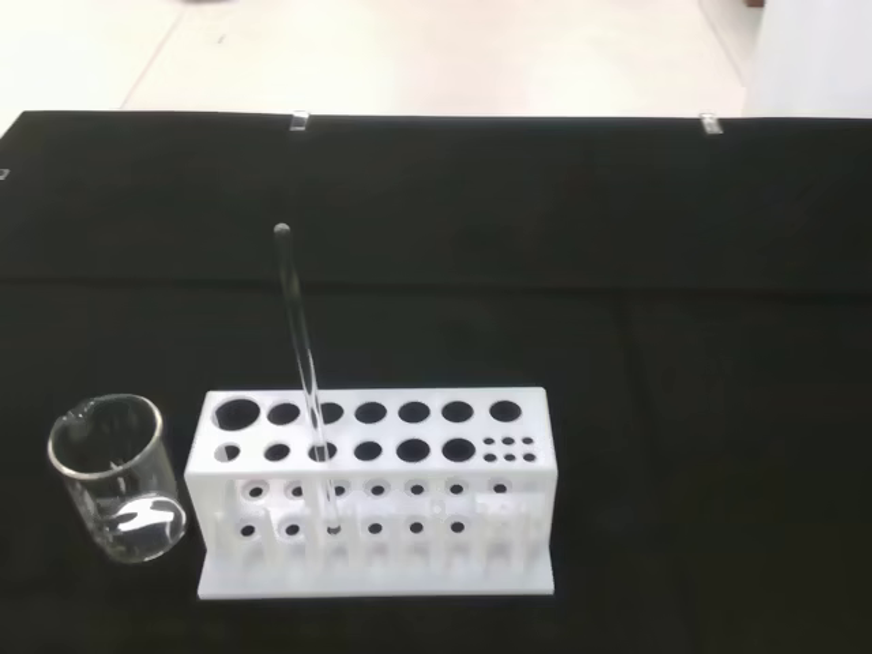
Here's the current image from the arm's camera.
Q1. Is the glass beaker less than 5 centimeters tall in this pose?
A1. No.

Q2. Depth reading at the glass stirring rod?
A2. 44.3 centimeters.

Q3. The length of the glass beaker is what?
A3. 11.4 centimeters.

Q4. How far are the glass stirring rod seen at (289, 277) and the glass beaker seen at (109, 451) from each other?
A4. 20.9 centimeters.

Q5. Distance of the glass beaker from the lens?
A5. 55.5 centimeters.

